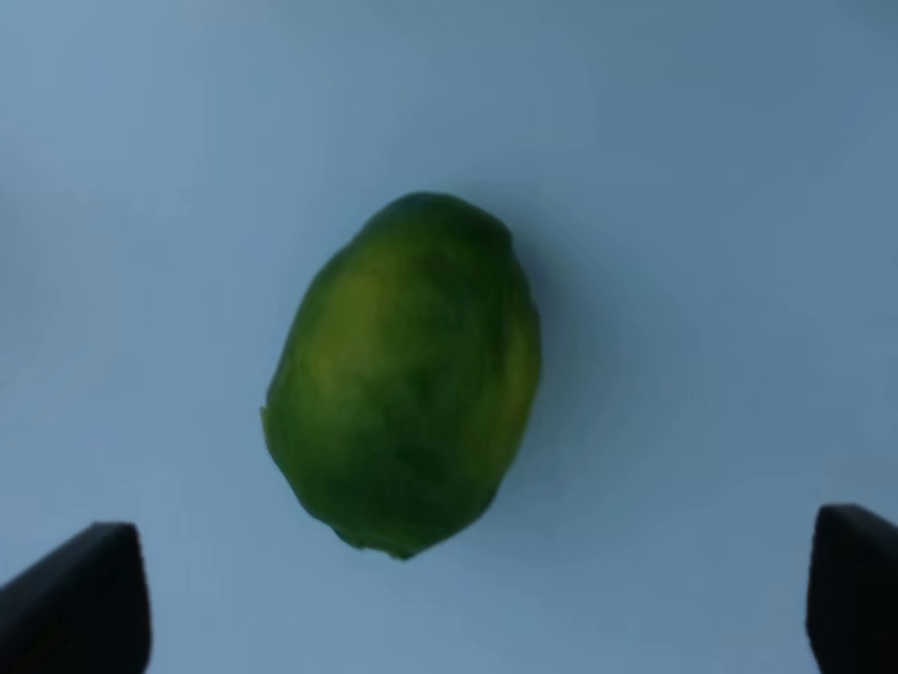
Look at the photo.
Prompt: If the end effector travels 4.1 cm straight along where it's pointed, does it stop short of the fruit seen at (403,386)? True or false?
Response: true

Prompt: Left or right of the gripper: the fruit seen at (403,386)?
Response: left

